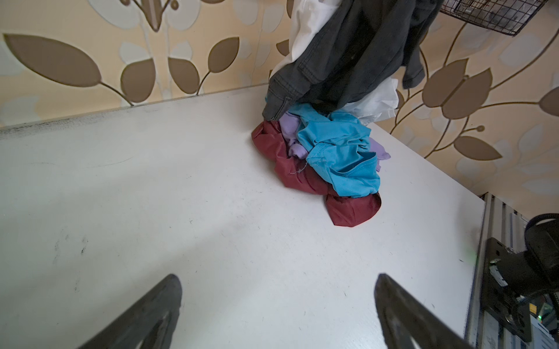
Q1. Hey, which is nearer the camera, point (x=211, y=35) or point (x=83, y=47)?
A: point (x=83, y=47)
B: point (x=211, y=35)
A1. A

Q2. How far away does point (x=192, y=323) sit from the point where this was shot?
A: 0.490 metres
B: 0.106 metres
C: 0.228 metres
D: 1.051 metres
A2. C

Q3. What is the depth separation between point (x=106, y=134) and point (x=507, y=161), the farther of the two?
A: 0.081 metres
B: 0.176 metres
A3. B

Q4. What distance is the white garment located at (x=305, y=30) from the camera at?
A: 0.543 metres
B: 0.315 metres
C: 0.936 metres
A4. B

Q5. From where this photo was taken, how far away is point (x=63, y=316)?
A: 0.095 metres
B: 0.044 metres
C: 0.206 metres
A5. C

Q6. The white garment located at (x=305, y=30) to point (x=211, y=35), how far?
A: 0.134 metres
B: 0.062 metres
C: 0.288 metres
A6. C

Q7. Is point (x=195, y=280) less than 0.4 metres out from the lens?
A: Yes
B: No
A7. A

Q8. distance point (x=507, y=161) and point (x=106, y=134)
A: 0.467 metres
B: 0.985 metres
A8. B

